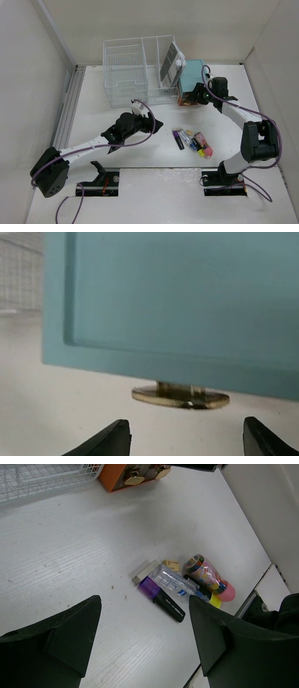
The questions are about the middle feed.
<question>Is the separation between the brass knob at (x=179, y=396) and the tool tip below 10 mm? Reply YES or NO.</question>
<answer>NO</answer>
